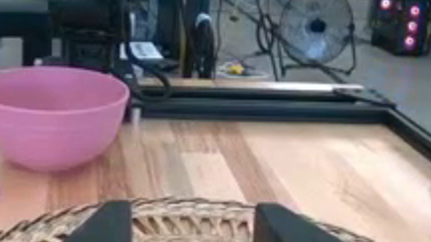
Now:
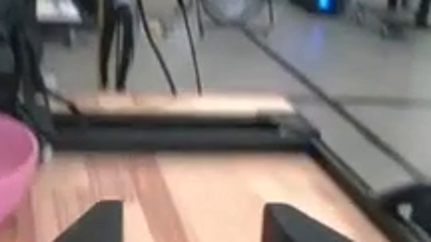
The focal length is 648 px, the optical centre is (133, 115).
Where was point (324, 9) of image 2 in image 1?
[409, 50]
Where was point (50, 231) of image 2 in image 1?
[140, 167]
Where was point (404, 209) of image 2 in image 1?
out of view
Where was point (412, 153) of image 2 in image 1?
out of view
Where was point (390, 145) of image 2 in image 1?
out of view
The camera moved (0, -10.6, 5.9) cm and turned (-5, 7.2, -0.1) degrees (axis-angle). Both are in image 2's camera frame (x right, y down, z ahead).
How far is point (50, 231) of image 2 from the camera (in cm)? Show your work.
Match in image 1: (140, 167)
Lens distortion: small
With the camera's turn undone = (140, 167) rotated by (5, -7.2, 0.1) degrees = (58, 110)
Shift in y = 110 - 231 = -121 px
Pixels from centre = 110 - 115 = -5 px
Depth = (focal length × move down - pixels from centre × move ahead) / shift = (648 × (-10.6) - (-5) × 5.9) / (-121) = (-6868.8 - (-29.5)) / (-121) = -6839.3 / (-121) = 56.5 cm
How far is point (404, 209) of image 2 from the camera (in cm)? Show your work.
Match in image 1: out of view, so can't triangulate
Estimated depth ≈ 63.2 cm
